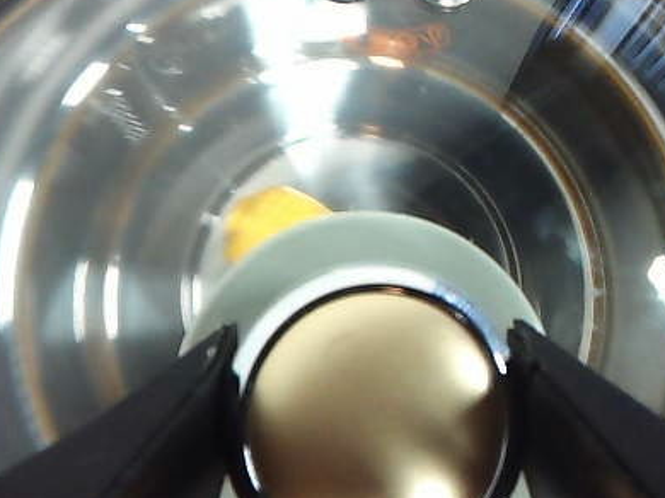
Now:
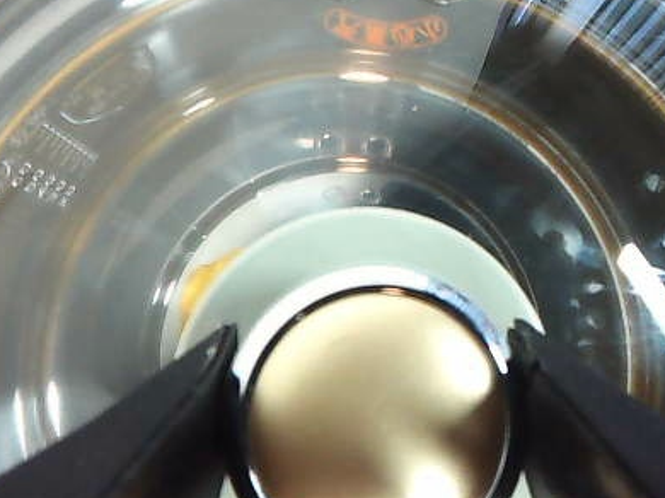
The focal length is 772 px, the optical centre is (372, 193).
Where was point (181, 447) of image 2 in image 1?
on the gripper
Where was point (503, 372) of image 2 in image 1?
moved
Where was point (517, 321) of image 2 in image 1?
moved
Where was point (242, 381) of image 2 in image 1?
moved
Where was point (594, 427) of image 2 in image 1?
on the gripper
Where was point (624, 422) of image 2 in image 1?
on the gripper
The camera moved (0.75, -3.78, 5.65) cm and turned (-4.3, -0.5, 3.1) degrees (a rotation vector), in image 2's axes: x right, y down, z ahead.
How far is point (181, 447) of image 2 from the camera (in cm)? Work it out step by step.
Same point in image 1: it moves with the camera, so can't triangulate
Depth ~ 9.8 cm
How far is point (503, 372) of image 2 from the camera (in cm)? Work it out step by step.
Same point in image 1: it moved, so can't triangulate
Depth ~ 11.0 cm
